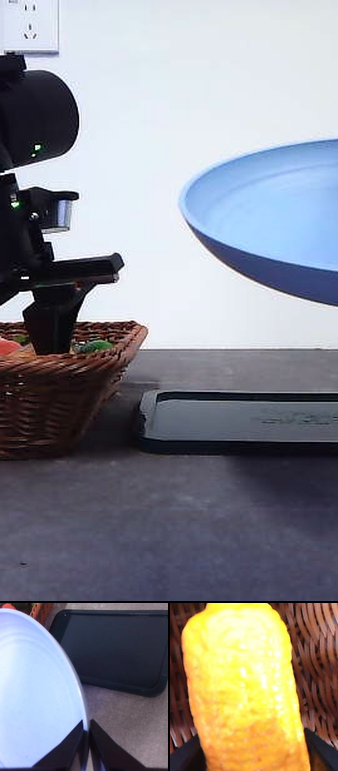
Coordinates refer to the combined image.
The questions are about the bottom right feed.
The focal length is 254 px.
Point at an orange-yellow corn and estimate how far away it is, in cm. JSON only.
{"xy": [246, 702], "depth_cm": 8.7}
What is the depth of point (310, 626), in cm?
13.8
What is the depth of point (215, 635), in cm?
8.9
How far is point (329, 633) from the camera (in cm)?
13.0
